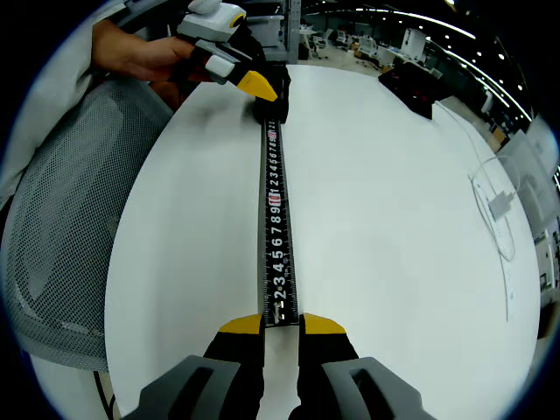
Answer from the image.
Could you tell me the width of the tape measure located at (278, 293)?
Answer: 2.4cm.
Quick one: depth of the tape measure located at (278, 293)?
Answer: 12.0cm.
